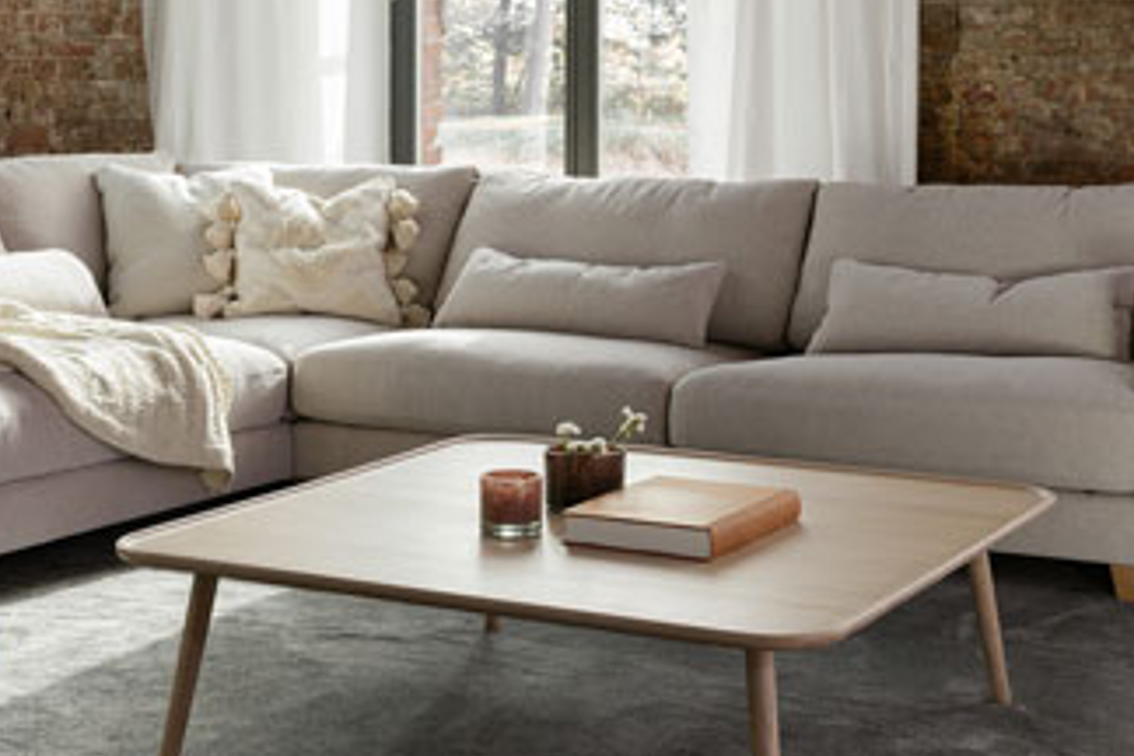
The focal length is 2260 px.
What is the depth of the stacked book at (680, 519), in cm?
360.4
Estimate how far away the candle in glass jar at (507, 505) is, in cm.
365.6
